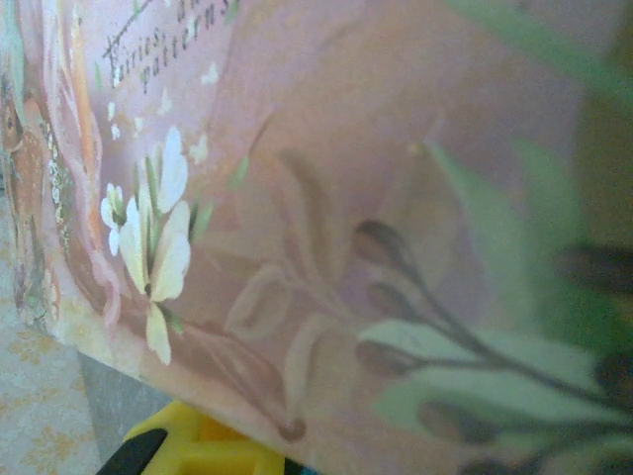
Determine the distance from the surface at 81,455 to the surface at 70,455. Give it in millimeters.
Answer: 13mm
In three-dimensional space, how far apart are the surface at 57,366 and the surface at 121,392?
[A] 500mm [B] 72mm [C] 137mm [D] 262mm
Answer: D
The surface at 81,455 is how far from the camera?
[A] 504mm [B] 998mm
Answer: A
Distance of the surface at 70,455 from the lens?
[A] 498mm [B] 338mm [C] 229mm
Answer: A
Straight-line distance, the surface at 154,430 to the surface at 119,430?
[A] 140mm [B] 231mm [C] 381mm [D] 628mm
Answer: C
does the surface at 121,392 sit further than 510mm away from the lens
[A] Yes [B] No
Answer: B
